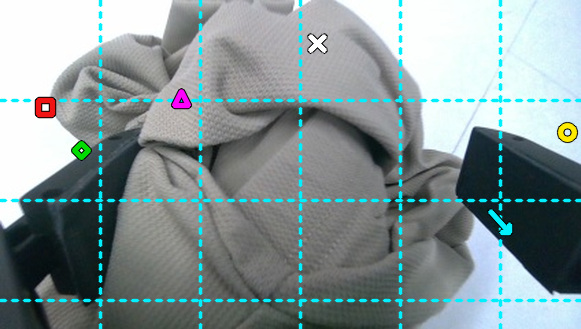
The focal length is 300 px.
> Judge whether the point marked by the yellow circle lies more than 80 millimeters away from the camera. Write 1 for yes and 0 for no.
1
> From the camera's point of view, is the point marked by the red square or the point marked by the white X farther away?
the point marked by the red square
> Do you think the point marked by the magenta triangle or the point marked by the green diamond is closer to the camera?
the point marked by the magenta triangle
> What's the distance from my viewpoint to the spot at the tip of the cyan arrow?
77 millimeters
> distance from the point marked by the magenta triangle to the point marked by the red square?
117 millimeters
